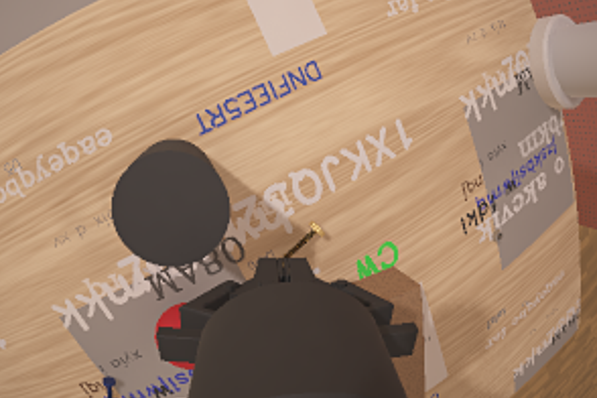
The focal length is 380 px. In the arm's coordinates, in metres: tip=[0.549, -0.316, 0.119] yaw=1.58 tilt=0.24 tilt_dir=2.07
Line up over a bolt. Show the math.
Bolt: pixel (305, 240)
Spot straight below the gripper: (256, 233)
Error right in the picture ≈ 0.030 m
Error up in the picture ≈ -0.004 m
Picture right, in the arm's axes = (cos(yaw), sin(yaw)) = (cos(1.58), sin(1.58)) = (-0.009, 1.000)
Picture up, in the arm's axes = (-sin(yaw), cos(yaw)) = (-1.000, -0.009)
Move = error right × picture right + error up × picture up = 0.030 × (-0.009, 1.000) + (-0.004) × (-1.000, -0.009) = (0.004, 0.030) m
Target = tip + move = (0.549, -0.316) + (0.004, 0.030) = (0.553, -0.286) m
Length of the move = √(0.004² + 0.030²) = 0.030 m
Lined up before the move (within 0.02 m)? 0.030 ≥ 0.02, so no
